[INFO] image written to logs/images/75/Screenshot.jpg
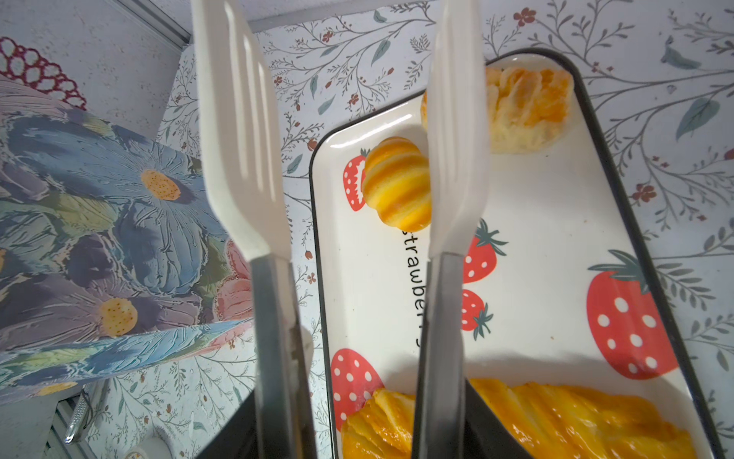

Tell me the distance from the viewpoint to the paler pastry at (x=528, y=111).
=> Close to 7.4 inches.
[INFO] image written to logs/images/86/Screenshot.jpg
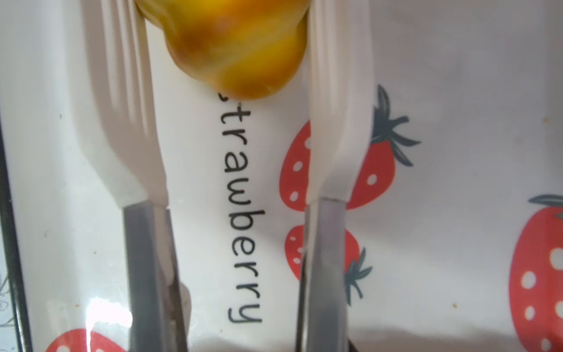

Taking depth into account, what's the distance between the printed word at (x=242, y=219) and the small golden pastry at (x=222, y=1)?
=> About 3.4 inches.
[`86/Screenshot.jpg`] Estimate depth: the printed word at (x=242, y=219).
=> 5.4 inches, roughly.
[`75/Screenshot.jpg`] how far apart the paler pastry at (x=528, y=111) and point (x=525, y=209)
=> About 2.9 inches.
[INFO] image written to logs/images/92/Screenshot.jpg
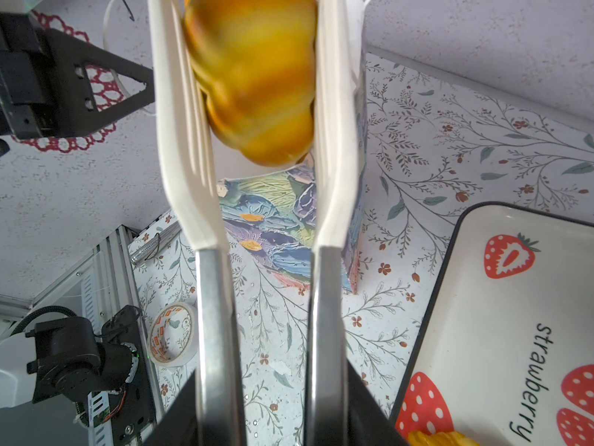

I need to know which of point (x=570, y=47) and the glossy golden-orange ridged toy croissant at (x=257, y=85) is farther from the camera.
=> Point (x=570, y=47) is further.
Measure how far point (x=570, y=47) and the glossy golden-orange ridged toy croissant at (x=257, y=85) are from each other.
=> It comes to 20.2 inches.
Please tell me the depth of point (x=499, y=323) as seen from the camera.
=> About 12.0 inches from the camera.
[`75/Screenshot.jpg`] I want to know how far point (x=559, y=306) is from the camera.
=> The camera is 7.8 inches from point (x=559, y=306).
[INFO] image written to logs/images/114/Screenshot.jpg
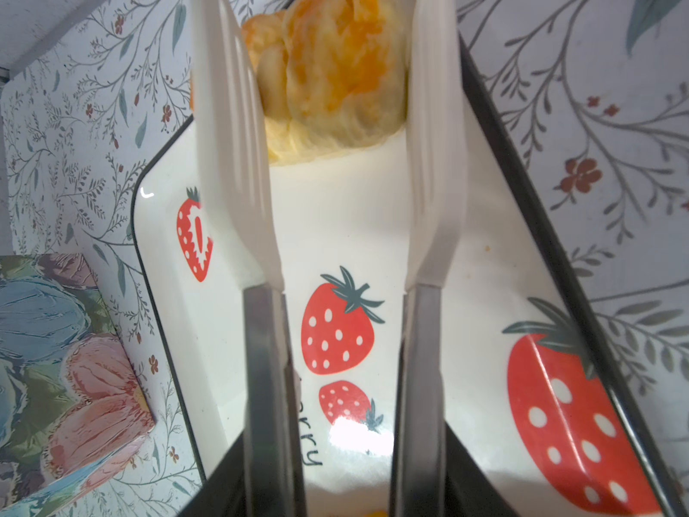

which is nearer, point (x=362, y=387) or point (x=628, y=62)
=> It looks like point (x=628, y=62) is nearer.
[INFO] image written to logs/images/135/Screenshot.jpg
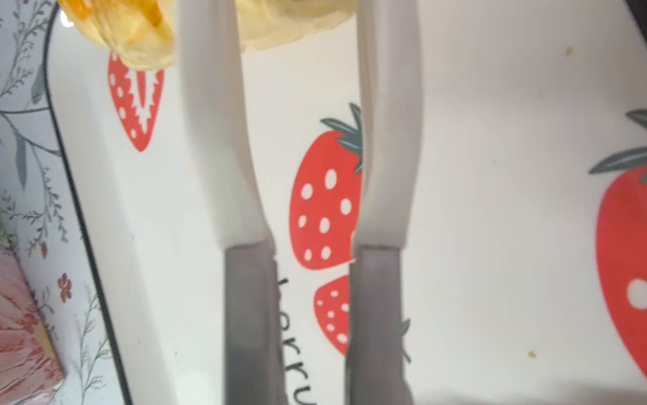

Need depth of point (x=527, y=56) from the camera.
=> The camera is 5.9 inches from point (x=527, y=56).
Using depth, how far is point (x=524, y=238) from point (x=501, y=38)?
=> 2.4 inches or so.
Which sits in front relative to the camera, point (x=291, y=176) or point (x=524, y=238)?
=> Should be point (x=524, y=238).
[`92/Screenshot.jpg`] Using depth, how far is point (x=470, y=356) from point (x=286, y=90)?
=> About 13.5 inches.
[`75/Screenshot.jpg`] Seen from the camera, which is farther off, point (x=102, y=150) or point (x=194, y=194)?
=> It's point (x=194, y=194).
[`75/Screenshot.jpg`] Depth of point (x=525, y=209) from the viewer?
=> Somewhere near 8.6 inches.
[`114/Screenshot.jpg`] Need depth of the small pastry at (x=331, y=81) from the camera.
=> Roughly 4.2 inches.
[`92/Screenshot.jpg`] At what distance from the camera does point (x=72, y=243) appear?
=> 21.1 inches, roughly.
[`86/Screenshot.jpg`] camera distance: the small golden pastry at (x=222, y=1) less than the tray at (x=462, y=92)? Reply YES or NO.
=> YES
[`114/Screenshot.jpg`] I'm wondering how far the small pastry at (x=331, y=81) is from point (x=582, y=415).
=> I get 6.0 inches.
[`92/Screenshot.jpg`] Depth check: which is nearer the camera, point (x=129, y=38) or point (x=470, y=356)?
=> Point (x=470, y=356), it seems.
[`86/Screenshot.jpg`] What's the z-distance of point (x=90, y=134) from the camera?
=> Looks like 2.3 inches.
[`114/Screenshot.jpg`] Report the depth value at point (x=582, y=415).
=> It's roughly 4.3 inches from the lens.
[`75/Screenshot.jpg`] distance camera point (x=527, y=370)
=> Maybe 7.9 inches.
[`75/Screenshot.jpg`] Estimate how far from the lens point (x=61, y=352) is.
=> It's about 6.6 inches away.
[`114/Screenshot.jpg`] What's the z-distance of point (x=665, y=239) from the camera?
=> 3.9 inches.
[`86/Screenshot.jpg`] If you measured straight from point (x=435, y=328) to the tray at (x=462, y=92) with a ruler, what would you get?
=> 4.1 inches or so.
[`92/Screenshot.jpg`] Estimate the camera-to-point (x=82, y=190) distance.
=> About 19.0 inches.
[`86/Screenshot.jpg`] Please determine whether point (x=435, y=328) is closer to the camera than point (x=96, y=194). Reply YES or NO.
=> NO
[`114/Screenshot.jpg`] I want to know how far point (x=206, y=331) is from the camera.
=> Around 9.0 inches.
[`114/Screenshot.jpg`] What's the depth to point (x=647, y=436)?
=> Looks like 3.7 inches.
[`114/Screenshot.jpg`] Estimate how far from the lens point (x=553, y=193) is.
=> The camera is 4.5 inches from point (x=553, y=193).
